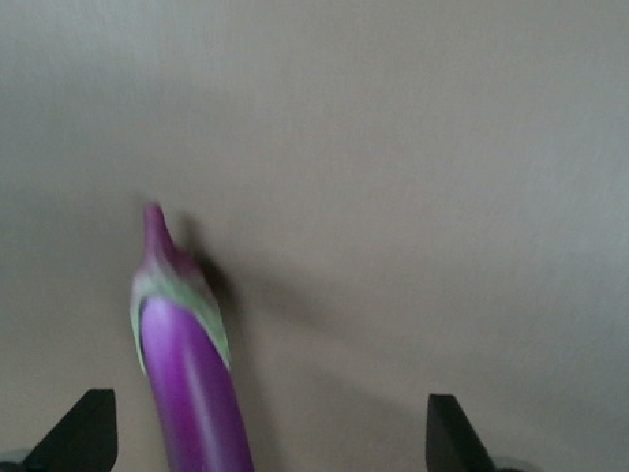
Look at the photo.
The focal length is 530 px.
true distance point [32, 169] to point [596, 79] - 26 cm
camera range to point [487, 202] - 24 cm
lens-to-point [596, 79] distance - 23 cm
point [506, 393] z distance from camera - 25 cm
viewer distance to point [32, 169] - 25 cm
